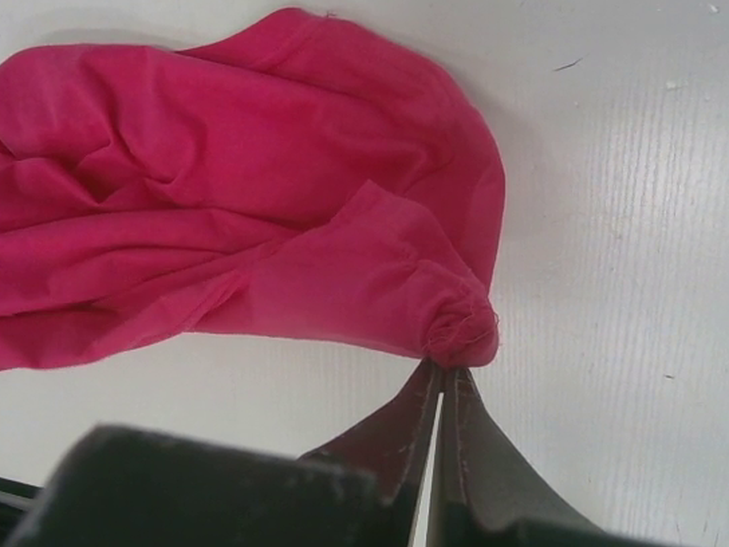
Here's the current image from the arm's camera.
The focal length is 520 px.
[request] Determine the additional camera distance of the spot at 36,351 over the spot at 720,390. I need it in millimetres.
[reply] 70
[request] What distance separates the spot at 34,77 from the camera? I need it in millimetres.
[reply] 273
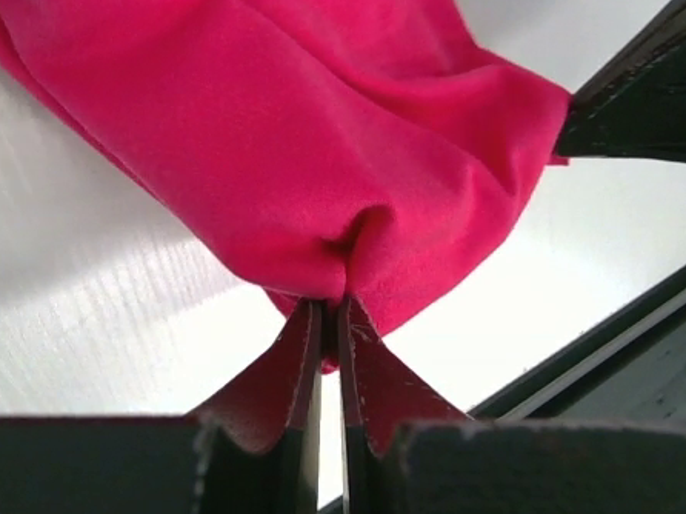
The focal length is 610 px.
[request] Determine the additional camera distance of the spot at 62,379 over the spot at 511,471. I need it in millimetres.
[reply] 147
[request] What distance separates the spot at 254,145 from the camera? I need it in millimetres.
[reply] 154
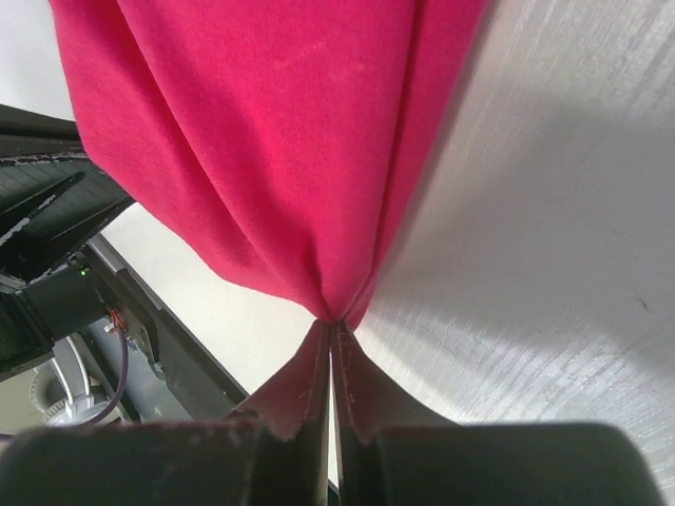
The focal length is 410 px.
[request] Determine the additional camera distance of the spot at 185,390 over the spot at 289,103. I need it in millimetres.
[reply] 258
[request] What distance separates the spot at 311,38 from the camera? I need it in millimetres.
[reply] 106
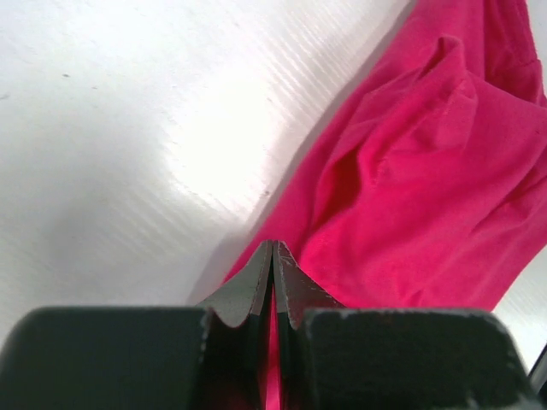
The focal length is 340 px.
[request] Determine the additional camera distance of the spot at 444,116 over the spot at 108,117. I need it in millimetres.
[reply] 28
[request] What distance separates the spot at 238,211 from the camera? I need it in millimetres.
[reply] 163
